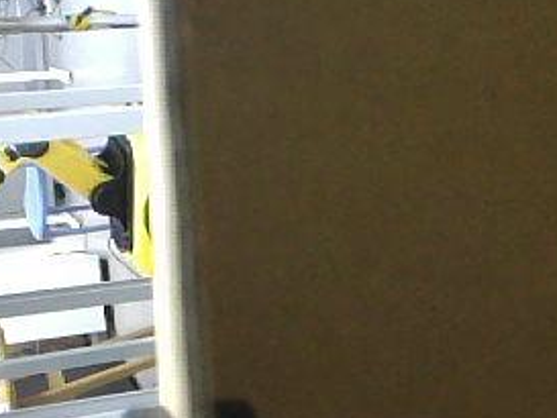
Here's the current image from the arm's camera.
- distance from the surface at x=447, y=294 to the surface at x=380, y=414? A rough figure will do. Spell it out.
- twenty-two millimetres
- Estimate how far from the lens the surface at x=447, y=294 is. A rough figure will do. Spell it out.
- one hundred sixty-four millimetres
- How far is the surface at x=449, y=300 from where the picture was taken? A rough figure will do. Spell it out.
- one hundred sixty-four millimetres
